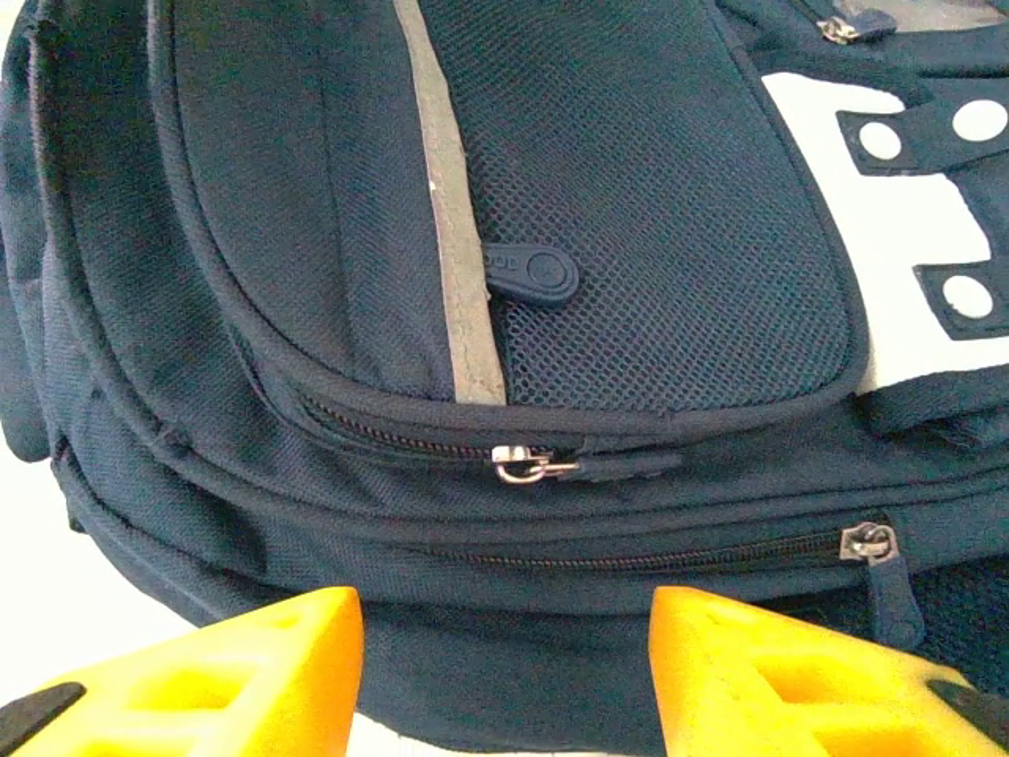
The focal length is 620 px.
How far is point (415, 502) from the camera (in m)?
0.13
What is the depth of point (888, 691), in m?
0.06
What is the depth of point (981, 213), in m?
0.19
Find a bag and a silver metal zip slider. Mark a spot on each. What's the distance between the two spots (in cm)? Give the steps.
Bag: pixel (268, 204), depth ≈ 12.3 cm
Silver metal zip slider: pixel (521, 466), depth ≈ 12.7 cm
Difference in the image plane ≈ 7.3 cm
Depth difference = 12.7 − 12.3 = 0.4 cm
Total distance = √(difference in the image plane² + depth difference²) = √(7.3² + 0.4²) = 7.3 cm
